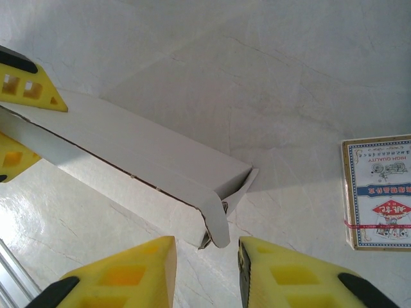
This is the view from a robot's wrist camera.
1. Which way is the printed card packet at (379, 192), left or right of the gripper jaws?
Should be right.
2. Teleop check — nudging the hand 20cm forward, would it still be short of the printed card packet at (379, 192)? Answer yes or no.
no
